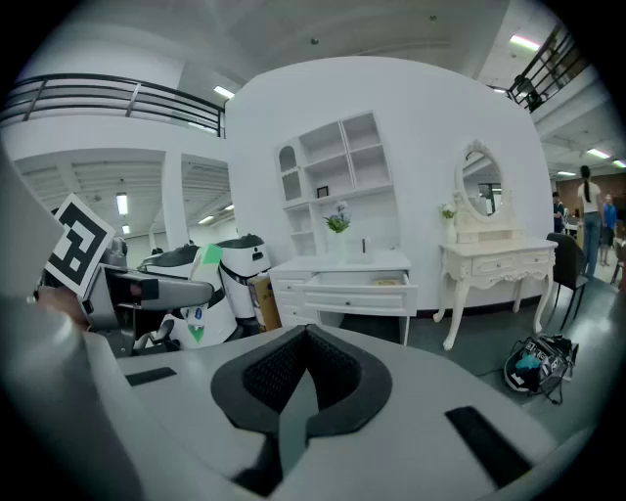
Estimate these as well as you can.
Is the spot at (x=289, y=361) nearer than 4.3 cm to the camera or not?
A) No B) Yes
A
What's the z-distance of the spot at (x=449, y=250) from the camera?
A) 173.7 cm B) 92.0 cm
B
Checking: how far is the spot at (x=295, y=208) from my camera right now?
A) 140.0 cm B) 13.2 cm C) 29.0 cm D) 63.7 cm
A
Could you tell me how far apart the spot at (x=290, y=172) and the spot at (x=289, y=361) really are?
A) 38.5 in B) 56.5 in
B
